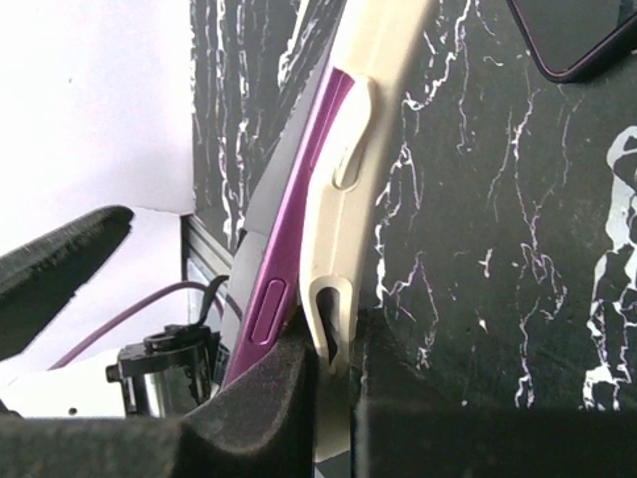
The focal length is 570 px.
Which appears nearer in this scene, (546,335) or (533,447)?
(533,447)

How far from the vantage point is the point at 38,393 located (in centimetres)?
45.1

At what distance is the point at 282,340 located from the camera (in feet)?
0.376

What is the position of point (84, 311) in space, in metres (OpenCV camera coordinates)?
(-0.297, 0.093, 0.756)

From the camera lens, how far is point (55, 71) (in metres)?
0.655

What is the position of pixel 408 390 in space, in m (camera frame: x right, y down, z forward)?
(0.014, 0.024, 0.088)

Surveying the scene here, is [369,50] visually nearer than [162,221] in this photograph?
Yes

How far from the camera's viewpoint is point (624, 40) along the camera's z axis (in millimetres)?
207

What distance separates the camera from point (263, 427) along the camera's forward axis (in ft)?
0.239

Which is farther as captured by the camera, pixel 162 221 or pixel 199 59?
pixel 162 221

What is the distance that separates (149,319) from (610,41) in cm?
70.9

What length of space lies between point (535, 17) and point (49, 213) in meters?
0.617

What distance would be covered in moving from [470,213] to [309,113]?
0.229 m

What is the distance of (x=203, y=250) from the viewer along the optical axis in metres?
0.743

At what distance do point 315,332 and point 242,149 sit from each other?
486mm

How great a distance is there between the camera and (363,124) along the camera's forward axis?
3.41 inches

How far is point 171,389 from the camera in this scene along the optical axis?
46.4cm

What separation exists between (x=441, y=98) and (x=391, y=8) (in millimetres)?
243

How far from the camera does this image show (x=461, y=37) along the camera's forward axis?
0.294m

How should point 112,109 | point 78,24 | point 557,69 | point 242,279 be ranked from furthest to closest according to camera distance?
point 112,109, point 78,24, point 557,69, point 242,279

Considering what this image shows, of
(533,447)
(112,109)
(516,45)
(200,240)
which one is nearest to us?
(533,447)

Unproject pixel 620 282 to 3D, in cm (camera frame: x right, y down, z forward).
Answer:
(12.6, 1.8, 22.7)

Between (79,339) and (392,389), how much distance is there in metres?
0.755
